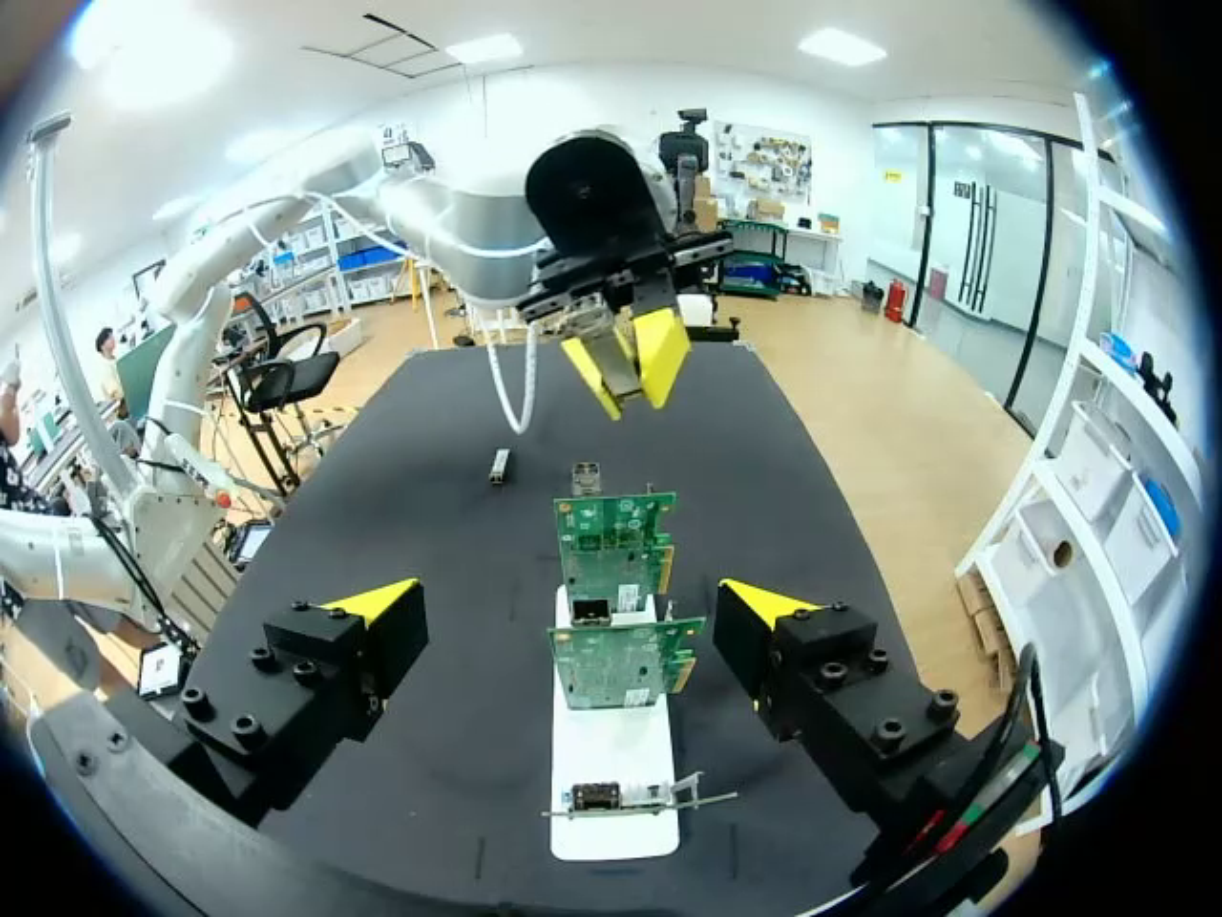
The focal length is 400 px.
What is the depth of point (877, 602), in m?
0.276
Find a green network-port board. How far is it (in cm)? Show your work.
Position in the image: (617, 558)
Opposite edges: (559, 557), (673, 550)
Span in the image = √((673 - 559)² + (557 - 550)²) = 114 px
Actual span ≈ 6.9 cm
Distance = focal length × actual span / span in the image = 400 × 6.9 / 114 = 24.2 cm
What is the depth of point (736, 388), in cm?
58.4
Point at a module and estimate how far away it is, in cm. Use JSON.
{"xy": [631, 663], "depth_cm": 17.2}
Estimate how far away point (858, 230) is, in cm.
324.6
